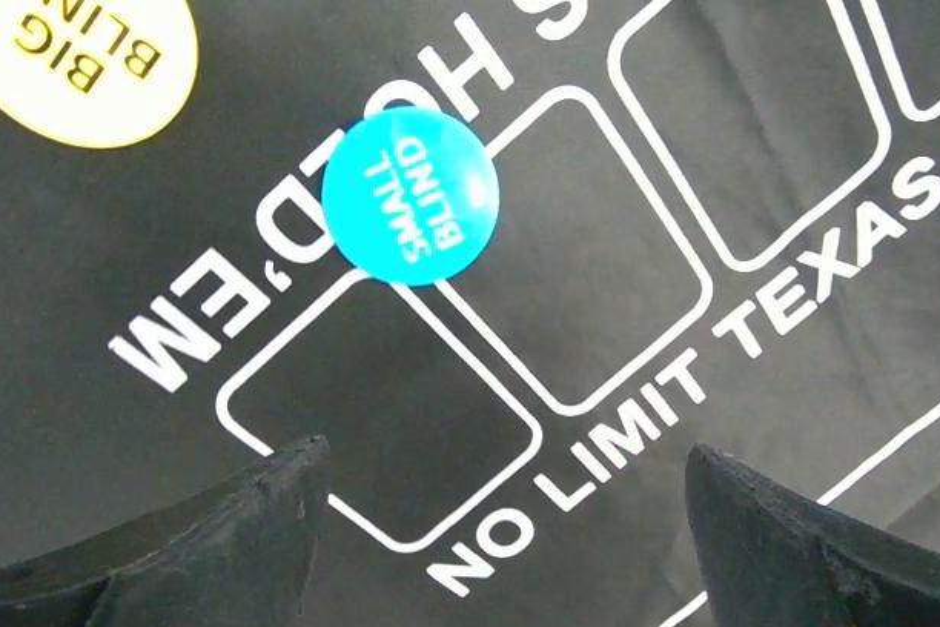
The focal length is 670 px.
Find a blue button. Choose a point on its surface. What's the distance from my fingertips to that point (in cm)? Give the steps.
Where the fingertips would meet: at (503, 454), depth ≈ 14.9 cm
Blue button: at (410, 183), depth ≈ 18.5 cm
Forward = object depth - fingertip depth = 18.5 - 14.9 = 3.6 cm
Right of the fingertips ≈ -2.6 cm
Down from the fingertips ≈ -7.1 cm
Distance = sqrt(forward^2 + right^2 + down^2) = sqrt(3.6^2 + (-2.6)^2 + (-7.1)^2) = 8.4 cm
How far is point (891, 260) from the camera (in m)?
0.249
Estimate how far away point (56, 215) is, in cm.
16.9
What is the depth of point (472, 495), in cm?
24.4
